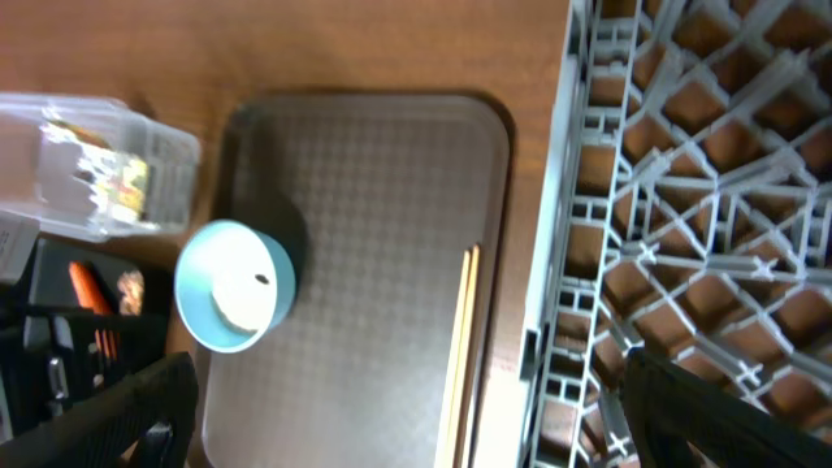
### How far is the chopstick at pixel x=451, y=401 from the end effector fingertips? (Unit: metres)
0.280 metres

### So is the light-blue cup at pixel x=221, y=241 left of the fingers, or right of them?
Left

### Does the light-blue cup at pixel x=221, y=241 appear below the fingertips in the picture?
No

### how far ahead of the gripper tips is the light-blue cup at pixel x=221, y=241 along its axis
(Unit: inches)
11.8 inches

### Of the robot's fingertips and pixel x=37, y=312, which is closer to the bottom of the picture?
The robot's fingertips

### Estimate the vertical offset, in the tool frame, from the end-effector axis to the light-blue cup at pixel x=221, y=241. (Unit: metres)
Down by 0.108 metres

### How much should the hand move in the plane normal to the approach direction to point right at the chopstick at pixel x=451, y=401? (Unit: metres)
Right by 0.032 metres / down by 0.203 metres

